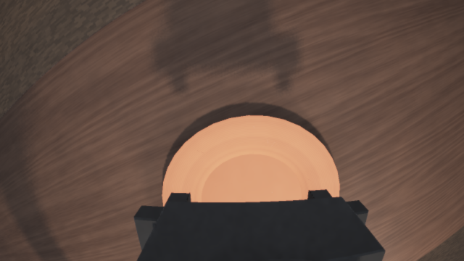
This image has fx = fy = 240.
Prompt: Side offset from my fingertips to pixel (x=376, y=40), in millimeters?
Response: Right: 155 mm

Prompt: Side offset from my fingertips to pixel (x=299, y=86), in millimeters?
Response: Right: 58 mm

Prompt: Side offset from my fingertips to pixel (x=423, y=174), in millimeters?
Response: Right: 266 mm

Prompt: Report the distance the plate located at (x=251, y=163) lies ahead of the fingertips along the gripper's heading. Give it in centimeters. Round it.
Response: About 10 cm

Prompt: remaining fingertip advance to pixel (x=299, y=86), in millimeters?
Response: About 100 mm

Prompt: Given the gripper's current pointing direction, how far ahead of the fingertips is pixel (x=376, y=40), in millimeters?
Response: About 98 mm

